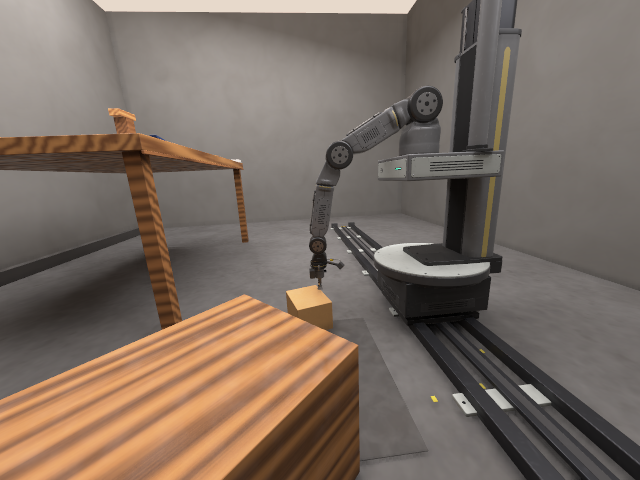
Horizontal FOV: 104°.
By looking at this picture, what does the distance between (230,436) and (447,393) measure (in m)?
0.63

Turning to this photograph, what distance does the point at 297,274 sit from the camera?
5.222 feet

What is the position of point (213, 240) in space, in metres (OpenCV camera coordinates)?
(-1.112, 0.005, 2.630)

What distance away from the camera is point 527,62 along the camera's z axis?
1.66 meters

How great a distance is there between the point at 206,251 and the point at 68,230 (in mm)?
1245

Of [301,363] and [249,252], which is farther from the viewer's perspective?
[249,252]

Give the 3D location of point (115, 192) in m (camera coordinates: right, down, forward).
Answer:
(-2.318, -0.538, 2.856)

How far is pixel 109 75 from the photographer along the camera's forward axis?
2.89 m

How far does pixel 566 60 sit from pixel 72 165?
2.68 meters

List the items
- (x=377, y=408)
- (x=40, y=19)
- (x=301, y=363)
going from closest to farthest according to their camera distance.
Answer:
(x=301, y=363) < (x=377, y=408) < (x=40, y=19)

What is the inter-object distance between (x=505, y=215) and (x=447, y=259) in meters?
1.36

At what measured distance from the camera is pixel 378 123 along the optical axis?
0.89 m

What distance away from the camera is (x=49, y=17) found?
86.52 inches

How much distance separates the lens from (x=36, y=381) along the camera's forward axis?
80.4 centimetres

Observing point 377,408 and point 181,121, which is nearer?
point 377,408

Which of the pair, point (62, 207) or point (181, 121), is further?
point (181, 121)

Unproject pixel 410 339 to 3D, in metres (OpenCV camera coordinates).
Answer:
(0.330, 0.363, 0.919)

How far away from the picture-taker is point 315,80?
327.9 centimetres

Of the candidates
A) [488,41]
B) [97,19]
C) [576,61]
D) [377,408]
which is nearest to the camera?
[377,408]

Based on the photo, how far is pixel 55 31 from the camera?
7.369ft

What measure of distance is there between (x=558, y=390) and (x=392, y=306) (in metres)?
0.54

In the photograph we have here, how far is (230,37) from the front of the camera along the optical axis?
121.05 inches

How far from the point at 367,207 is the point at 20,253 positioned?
3514 millimetres
